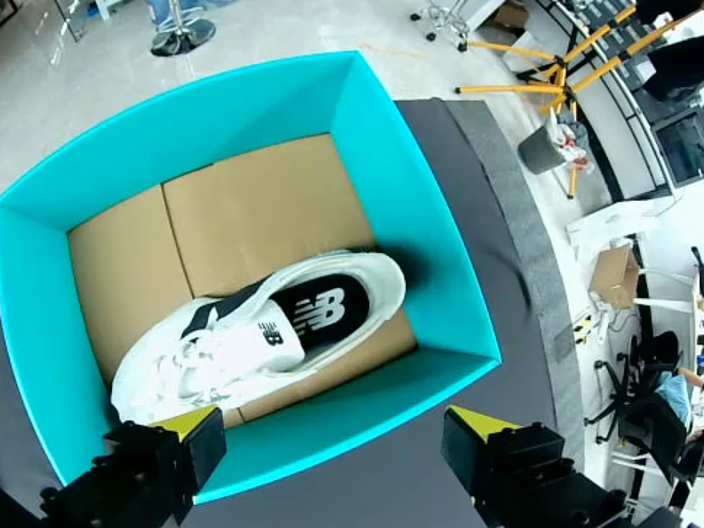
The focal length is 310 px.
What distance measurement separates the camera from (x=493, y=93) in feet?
5.158

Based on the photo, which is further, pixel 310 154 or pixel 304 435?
pixel 310 154

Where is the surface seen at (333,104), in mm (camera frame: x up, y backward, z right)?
(175, -300, -17)

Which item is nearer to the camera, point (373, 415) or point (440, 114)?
point (373, 415)

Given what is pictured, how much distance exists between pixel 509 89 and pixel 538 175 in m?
0.537

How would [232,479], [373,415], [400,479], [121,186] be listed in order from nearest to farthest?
1. [232,479]
2. [373,415]
3. [121,186]
4. [400,479]

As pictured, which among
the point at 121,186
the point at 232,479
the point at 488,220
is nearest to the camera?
the point at 232,479

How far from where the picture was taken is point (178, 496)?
0.181ft

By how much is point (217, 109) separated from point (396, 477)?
448mm

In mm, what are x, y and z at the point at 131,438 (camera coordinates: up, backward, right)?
(-44, -55, -58)

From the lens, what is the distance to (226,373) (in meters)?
0.203

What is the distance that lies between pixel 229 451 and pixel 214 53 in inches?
67.74

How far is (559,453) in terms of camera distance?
0.059 m

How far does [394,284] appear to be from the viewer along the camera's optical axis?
221 mm

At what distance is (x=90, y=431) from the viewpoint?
17.6 cm

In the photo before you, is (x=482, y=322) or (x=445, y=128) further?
(x=445, y=128)

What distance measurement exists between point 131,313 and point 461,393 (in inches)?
16.01

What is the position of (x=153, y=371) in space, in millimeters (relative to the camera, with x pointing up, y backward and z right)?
(-82, -195, -158)

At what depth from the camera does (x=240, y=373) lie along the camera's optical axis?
20.5 centimetres

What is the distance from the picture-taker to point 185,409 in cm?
18.9

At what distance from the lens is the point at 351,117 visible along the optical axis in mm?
292

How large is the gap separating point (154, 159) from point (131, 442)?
284 mm

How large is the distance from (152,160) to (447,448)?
1.082 ft
